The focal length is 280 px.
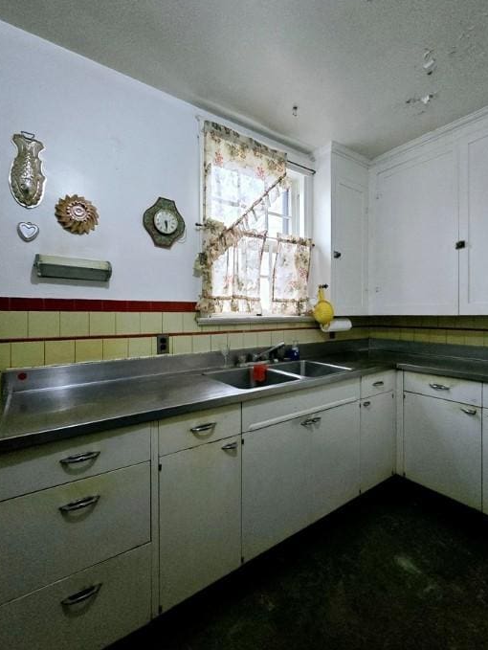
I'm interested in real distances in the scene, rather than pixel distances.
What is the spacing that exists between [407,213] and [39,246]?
2.44 metres

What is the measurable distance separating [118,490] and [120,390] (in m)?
0.45

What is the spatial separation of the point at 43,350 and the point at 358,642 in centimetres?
176

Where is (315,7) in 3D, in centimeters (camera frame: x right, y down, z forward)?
(30, -131, 109)

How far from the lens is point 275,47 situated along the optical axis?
1274 mm

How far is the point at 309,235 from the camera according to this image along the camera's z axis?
2263 millimetres

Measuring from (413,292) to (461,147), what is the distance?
1.01 m

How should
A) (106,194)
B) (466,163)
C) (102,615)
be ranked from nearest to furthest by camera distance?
(102,615) < (106,194) < (466,163)

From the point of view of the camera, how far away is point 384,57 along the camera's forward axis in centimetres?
132

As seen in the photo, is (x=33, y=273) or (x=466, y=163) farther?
(x=466, y=163)

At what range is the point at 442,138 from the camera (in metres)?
1.89

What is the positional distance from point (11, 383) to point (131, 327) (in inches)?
21.4

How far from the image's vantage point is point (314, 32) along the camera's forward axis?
1.20 m

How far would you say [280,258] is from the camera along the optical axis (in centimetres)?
210

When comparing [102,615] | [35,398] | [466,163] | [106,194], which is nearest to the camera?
[102,615]

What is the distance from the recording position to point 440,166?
6.32 feet

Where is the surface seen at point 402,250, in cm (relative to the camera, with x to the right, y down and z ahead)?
(128, -61, 219)

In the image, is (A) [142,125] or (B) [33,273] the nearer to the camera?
(B) [33,273]

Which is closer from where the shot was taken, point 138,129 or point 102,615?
point 102,615

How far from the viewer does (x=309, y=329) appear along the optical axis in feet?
7.52

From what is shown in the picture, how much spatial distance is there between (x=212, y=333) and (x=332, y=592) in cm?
140

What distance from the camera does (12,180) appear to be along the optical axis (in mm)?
1243

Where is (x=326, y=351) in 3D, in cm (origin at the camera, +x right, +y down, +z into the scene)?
(71, 22, 238)
